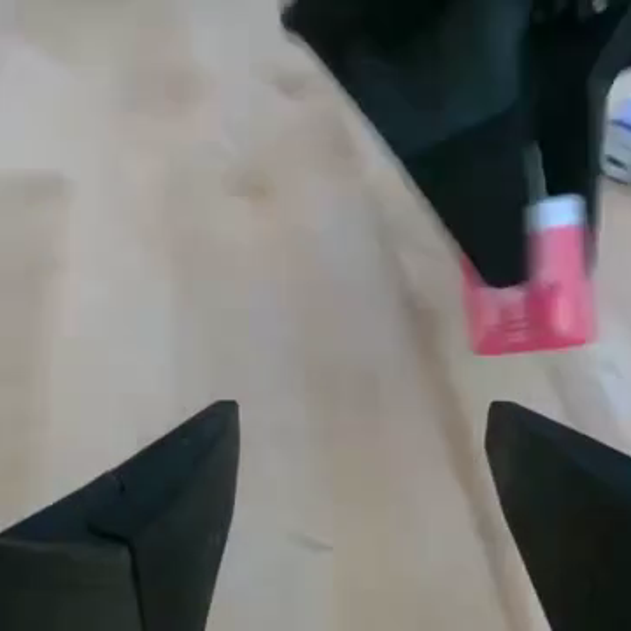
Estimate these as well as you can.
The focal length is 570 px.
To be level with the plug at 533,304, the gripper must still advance 3cm.
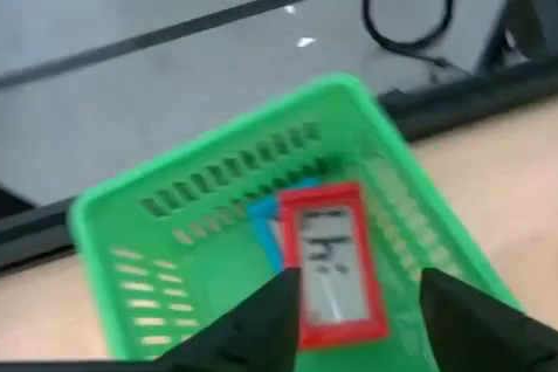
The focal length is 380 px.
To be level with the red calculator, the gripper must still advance 4cm.
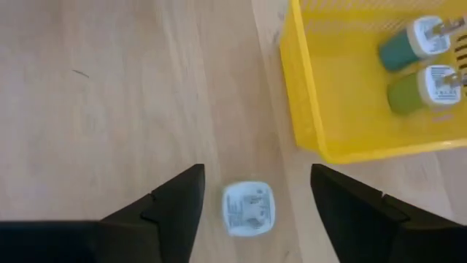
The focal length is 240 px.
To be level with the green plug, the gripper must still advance 3cm.
